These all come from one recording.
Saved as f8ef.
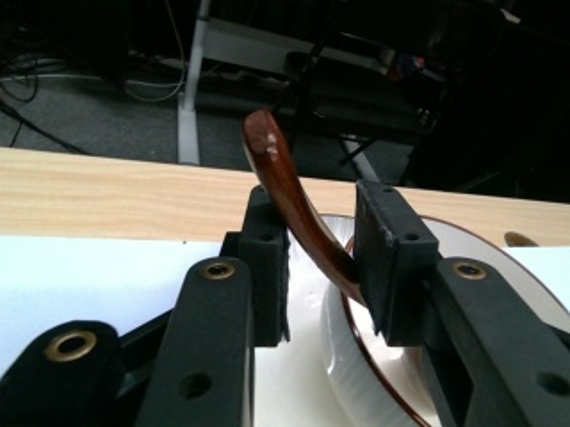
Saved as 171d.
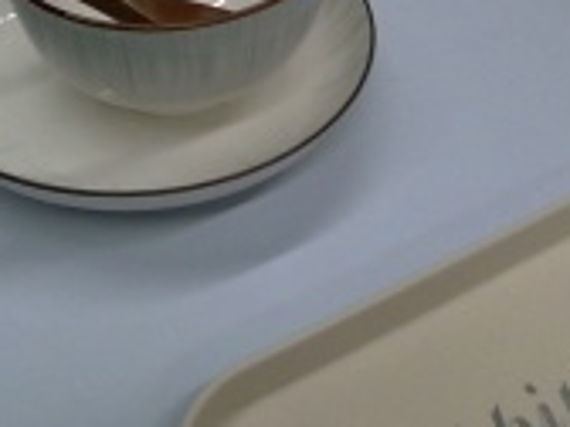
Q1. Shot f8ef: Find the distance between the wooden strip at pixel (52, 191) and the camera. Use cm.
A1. 25.9

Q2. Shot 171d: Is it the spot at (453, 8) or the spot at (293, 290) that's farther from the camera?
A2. spot at (453, 8)

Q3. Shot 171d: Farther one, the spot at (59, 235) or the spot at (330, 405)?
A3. spot at (59, 235)

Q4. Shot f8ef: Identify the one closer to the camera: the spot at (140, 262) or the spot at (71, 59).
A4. spot at (140, 262)

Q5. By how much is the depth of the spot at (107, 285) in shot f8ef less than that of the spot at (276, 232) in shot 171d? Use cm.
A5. 5.7

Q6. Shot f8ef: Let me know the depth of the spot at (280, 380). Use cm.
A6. 17.8

